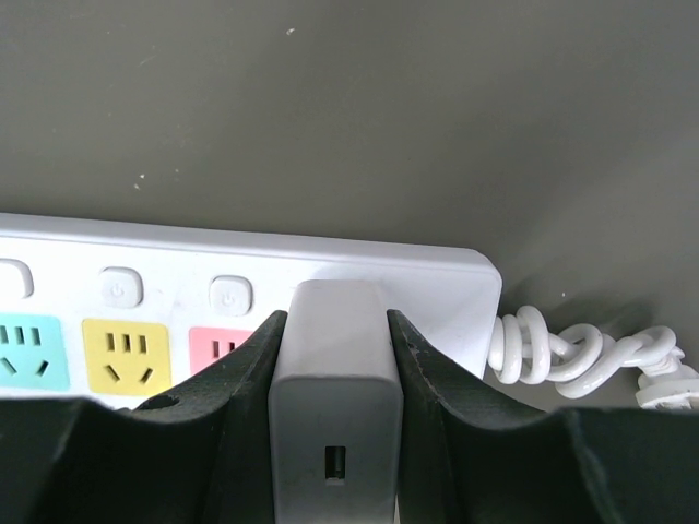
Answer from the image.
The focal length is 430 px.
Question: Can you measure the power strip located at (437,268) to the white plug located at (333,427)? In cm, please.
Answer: 8.3

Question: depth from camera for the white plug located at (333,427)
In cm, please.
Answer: 9.9

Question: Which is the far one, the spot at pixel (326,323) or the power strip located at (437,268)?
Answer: power strip located at (437,268)

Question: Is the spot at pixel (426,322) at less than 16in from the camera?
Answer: yes

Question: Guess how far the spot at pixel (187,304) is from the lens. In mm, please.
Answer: 162

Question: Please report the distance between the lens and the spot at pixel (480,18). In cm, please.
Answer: 15.9

